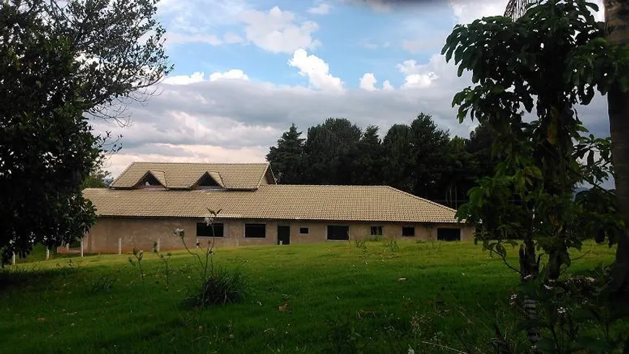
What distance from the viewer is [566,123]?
348 cm

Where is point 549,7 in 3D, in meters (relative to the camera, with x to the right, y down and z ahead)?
(1.59, -1.15, 3.46)

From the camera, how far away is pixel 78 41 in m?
12.3

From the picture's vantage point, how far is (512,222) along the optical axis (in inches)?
136

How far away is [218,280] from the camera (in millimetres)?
7984

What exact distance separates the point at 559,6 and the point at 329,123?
201ft

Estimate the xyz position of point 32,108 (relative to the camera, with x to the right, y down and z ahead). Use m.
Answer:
(-5.65, -1.37, 10.22)

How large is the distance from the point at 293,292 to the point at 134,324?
2.74m

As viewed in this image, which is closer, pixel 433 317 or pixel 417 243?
pixel 433 317

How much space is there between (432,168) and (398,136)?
4.75m

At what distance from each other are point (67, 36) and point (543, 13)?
11.4 meters

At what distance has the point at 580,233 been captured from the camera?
329cm

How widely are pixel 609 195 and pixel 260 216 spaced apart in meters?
30.9

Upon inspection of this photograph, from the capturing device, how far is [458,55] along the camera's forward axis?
11.6ft

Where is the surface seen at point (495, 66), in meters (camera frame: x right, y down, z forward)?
(1.27, -0.78, 3.59)

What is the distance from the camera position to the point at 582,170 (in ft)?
12.3

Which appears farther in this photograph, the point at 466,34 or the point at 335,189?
the point at 335,189

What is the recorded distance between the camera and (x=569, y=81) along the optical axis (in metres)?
3.02

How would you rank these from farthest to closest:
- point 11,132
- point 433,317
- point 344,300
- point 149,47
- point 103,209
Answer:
point 103,209 → point 149,47 → point 11,132 → point 344,300 → point 433,317

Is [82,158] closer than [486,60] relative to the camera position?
No

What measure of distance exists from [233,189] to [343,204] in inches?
350

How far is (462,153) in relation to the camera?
156ft

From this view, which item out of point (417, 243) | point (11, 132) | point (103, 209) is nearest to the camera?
point (11, 132)
